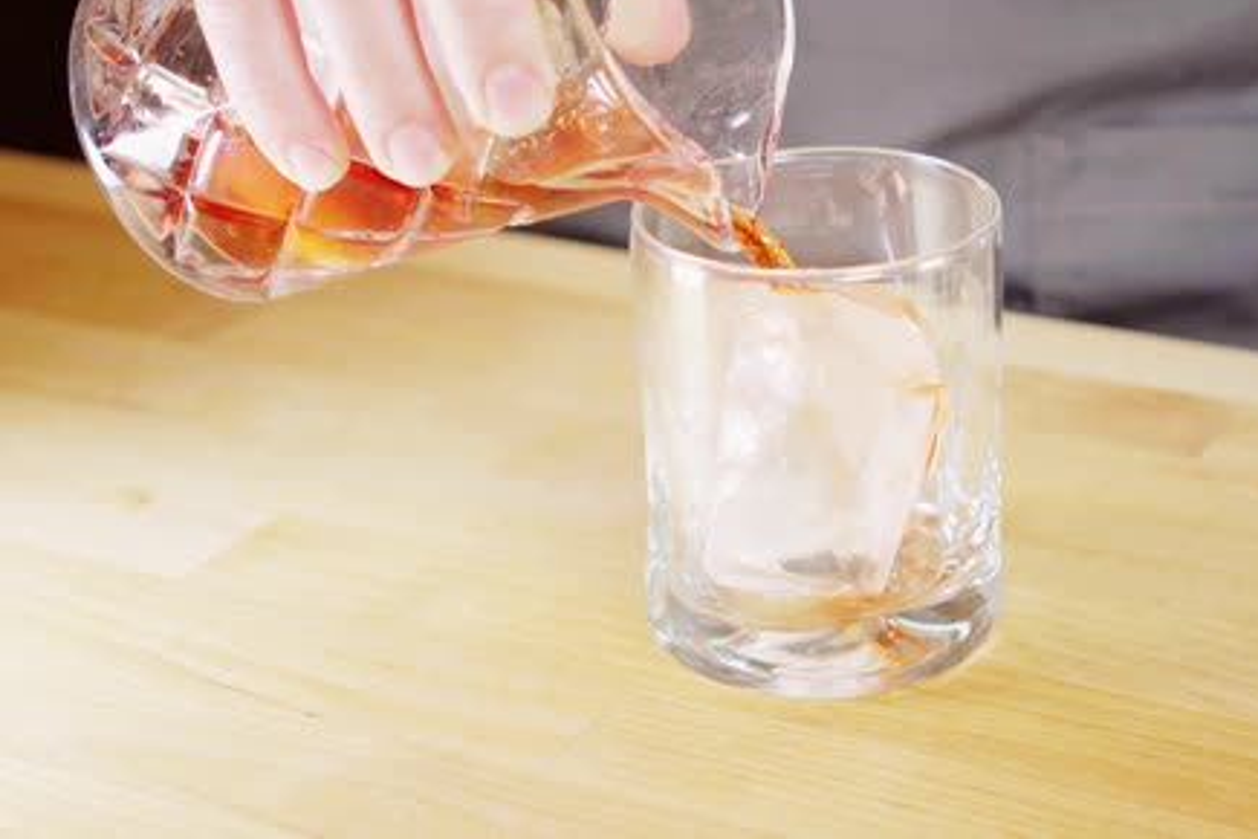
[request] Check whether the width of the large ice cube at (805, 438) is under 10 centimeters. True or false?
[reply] true
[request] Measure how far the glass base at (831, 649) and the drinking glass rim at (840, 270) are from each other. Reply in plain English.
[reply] distance from the glass base at (831, 649) to the drinking glass rim at (840, 270) is roughly 9.3 centimeters
